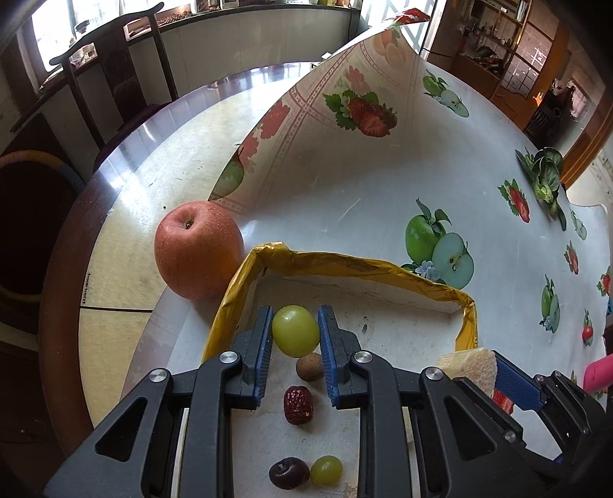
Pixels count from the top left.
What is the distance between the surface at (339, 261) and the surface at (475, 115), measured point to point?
As the crow flies, the surface at (339, 261) to the surface at (475, 115) is 14.4 inches.
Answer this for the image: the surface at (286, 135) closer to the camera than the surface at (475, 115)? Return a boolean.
true
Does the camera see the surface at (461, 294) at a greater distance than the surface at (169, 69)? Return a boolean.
false
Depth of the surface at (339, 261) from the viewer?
The estimated depth of the surface at (339, 261) from the camera is 6.1 inches.
